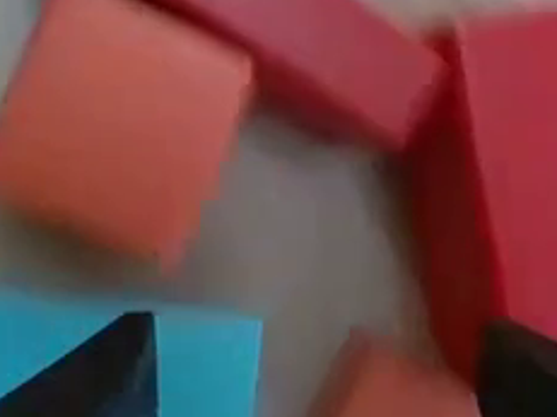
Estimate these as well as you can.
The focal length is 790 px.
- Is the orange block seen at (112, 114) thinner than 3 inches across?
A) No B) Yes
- B)
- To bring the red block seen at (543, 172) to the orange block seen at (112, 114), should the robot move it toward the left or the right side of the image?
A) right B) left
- B)
